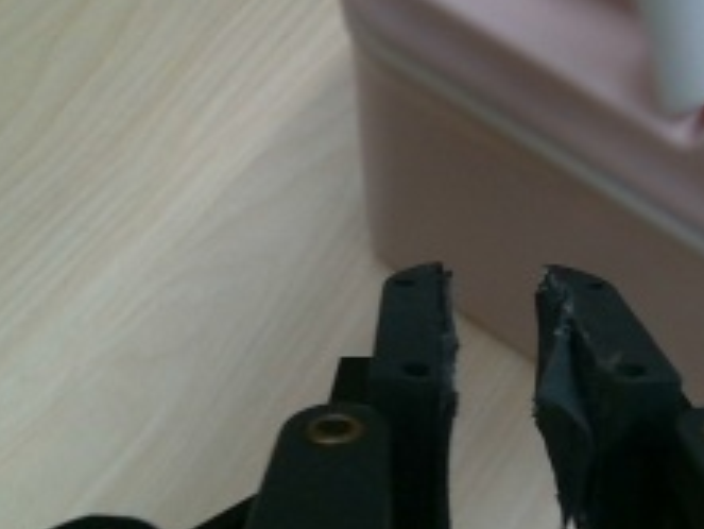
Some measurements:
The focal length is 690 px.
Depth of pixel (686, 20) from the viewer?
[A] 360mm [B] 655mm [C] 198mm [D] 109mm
[D]
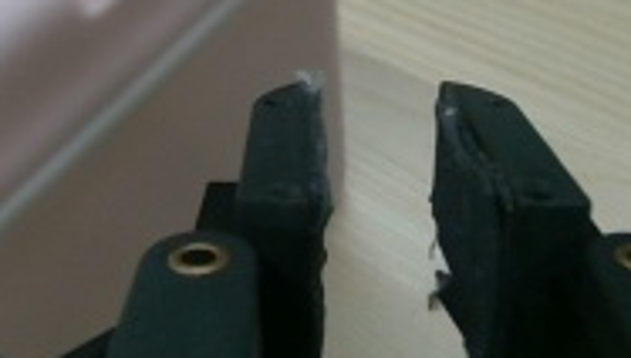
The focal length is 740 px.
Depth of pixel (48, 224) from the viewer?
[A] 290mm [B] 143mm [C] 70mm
[B]
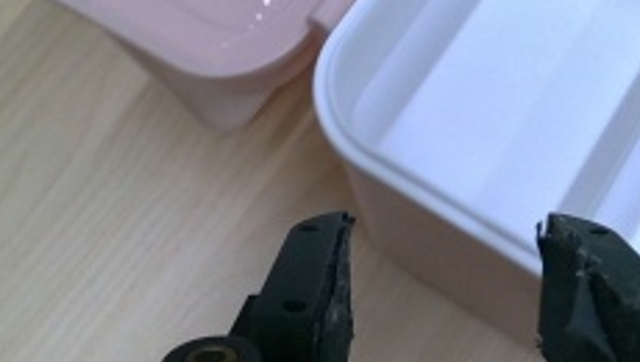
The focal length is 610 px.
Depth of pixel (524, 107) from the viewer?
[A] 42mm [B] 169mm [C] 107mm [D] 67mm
[B]
